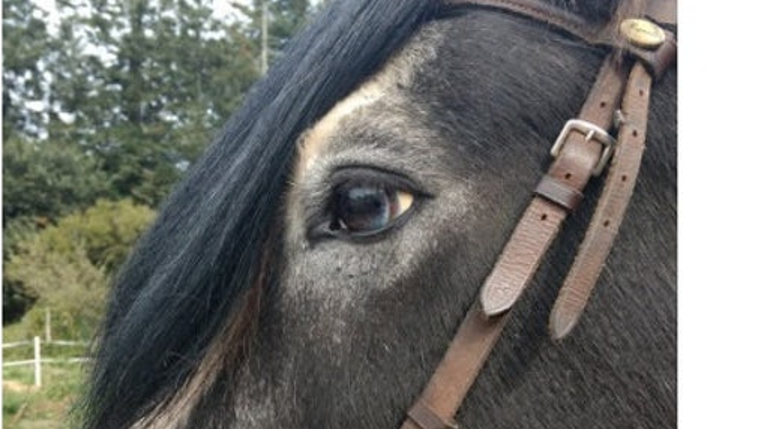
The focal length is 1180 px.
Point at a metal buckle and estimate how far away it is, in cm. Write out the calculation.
Position in the image: (589, 137)
Edge pixels: (562, 131), (611, 152)
Size in pixels = √((611 - 562)² + (152 - 131)²) = 53 px
Actual size ≈ 2.9 cm
Distance from the camera = focal length × actual size / size in pixels = 1180 × 2.9 / 53 = 64.6 cm
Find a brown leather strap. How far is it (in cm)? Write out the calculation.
Position in the image: (607, 207)
Edge pixels: (559, 339), (649, 75)
Size in pixels = √((649 - 559)² + (339 - 75)²) = 279 px
Actual size ≈ 14.9 cm
Distance from the camera = focal length × actual size / size in pixels = 1180 × 14.9 / 279 = 63.0 cm
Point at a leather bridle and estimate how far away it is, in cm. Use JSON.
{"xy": [485, 318], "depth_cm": 62.1}
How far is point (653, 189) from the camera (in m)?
0.65
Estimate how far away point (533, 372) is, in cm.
63.2
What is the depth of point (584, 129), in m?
0.63
